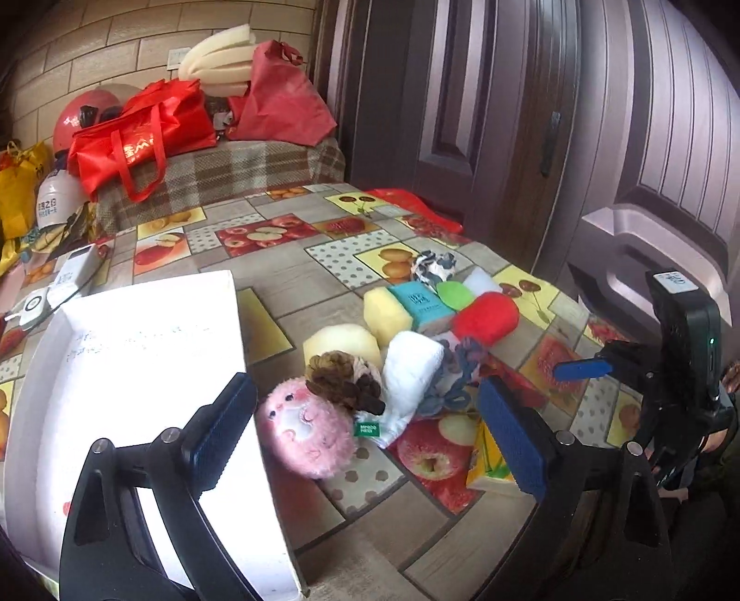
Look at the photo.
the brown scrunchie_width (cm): 5
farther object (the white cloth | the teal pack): teal pack
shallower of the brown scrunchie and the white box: brown scrunchie
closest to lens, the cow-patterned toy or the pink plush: pink plush
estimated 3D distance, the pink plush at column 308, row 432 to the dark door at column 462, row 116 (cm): 85
